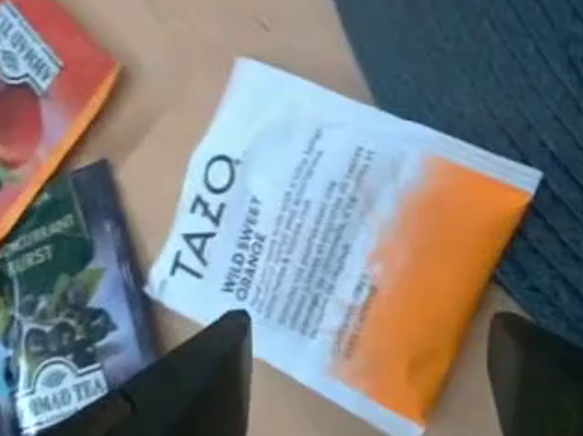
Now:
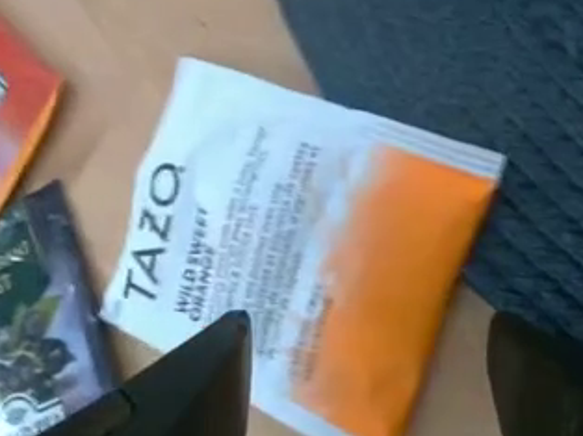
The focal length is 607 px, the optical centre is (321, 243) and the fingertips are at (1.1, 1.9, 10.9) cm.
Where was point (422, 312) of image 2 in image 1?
[457, 304]
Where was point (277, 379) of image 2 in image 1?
[320, 357]
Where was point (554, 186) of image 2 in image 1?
[577, 203]
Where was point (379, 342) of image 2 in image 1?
[418, 327]
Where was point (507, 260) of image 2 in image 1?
[533, 263]
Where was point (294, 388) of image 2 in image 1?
[336, 366]
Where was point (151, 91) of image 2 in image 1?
[207, 83]
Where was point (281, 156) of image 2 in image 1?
[337, 157]
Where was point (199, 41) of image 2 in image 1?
[259, 43]
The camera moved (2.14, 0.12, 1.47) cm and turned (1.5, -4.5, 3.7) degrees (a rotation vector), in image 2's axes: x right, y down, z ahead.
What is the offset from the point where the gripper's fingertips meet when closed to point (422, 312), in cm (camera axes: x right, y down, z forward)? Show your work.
In image 1: (457, 304)
Lens distortion: small
Corrected for the turn = (457, 304) rotated by (-1.5, 4.5, -3.7) degrees = (513, 311)
Disparity in x = 513 − 422 = 91 px
Pixels from centre = 513 − 321 = 192 px
Depth = (focal length × move right − pixels from centre × move ahead) ÷ disparity = (607 × 2.14 − 192 × 1.47) ÷ 91 = (1298.98 − 282.24) ÷ 91 = 1016.74 ÷ 91 = 11.2 cm
Right of the camera = (x − centre x) × depth ÷ focal length = (422 − 321) × 11.2 ÷ 607 = 1.9 cm
Down from the camera = (y − centre y) × depth ÷ focal length = (312 − 243) × 11.2 ÷ 607 = 1.3 cm
From the fingertips = (right, down, depth) − fingertips = (1.9, 1.3, 11.2) − (1.1, 1.9, 10.9) = (0.8, -0.6, 0.3) cm
Would closing now pinch that exact spot? yes
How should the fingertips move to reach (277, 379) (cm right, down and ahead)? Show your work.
In image 1: (320, 357)
Lens distortion: small
Corrected for the turn = (320, 357) rotated by (-1.5, 4.5, -3.7) degrees = (376, 372)
Disparity in x = 376 − 277 = 99 px
Pixels from centre = 376 − 321 = 55 px
Depth = (focal length × move right − pixels from centre × move ahead) ÷ disparity = (607 × 2.14 − 55 × 1.47) ÷ 99 = (1298.98 − 80.85) ÷ 99 = 1218.13 ÷ 99 = 12.3 cm
Right of the camera = (x − centre x) × depth ÷ focal length = (277 − 321) × 12.3 ÷ 607 = -0.9 cm
Down from the camera = (y − centre y) × depth ÷ focal length = (379 − 243) × 12.3 ÷ 607 = 2.8 cm
From the fingertips = (right, down, depth) − fingertips = (-0.9, 2.8, 12.3) − (1.1, 1.9, 10.9) = (-2.0, 0.9, 1.4) cm
Would closing now pinch that exact spot? maybe
